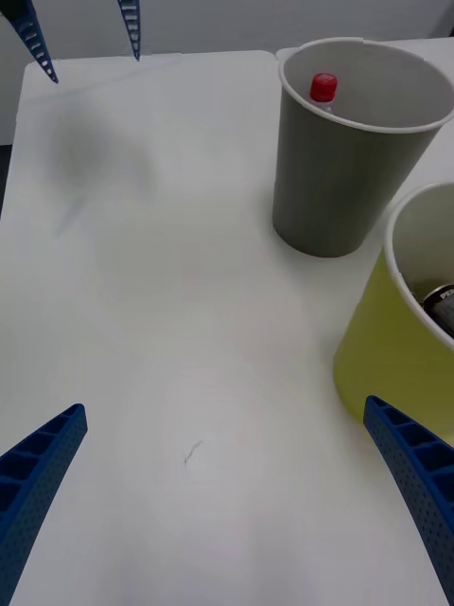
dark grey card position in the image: not in frame
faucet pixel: faucet not visible
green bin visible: yes
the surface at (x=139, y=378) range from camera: 17.3 inches
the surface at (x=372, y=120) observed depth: 21.0 inches
